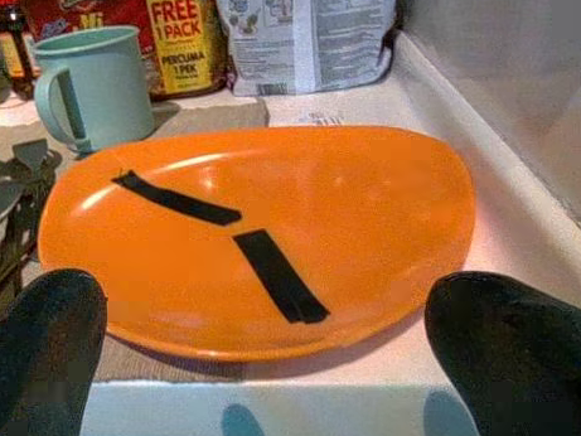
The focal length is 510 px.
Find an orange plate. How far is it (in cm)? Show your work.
Pixel: (368, 207)
Edges: (41, 260), (471, 229)
Size in pixels = √((471 - 41)² + (260 - 229)²) = 431 px
Real size ≈ 19.9 cm
Distance = focal length × real size / size in pixels = 510 × 19.9 / 431 = 23.5 cm
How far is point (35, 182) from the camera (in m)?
0.350
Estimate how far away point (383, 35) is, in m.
0.430
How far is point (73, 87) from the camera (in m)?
0.371
